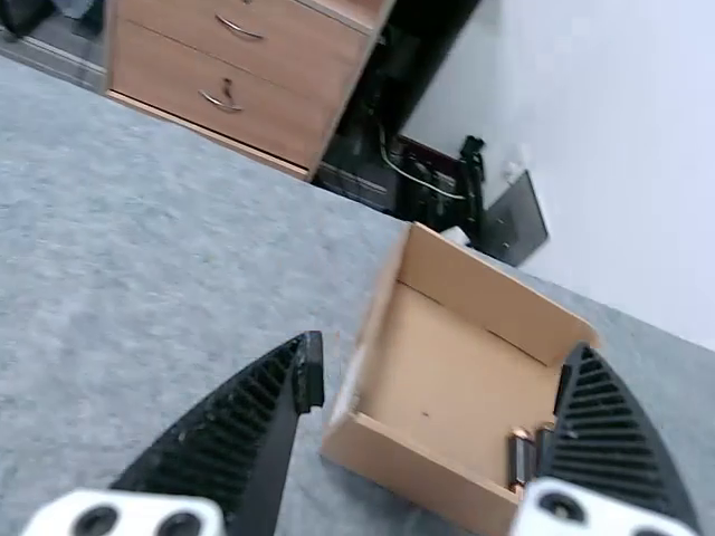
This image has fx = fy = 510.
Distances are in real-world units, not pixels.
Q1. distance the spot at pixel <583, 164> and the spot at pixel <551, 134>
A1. 15.4 cm.

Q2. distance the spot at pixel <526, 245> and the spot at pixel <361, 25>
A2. 56.8 cm.

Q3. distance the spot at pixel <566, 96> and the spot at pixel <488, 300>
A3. 81.4 cm.

